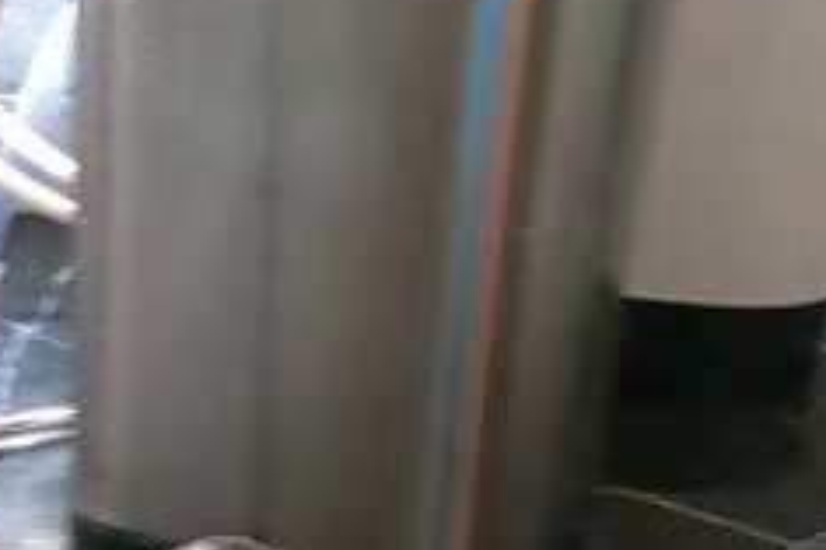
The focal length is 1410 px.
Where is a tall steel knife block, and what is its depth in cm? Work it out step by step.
Pixel: (327, 120)
Edge pixels: (81, 138), (609, 148)
Apparent span = √((609 − 81)² + (148 − 138)²) = 528 px
Actual span ≈ 10.4 cm
Depth = focal length × actual span ÷ apparent span = 1410 × 10.4 ÷ 528 = 27.8 cm
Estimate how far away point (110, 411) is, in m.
0.298
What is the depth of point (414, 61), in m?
0.252
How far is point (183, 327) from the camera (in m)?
0.281
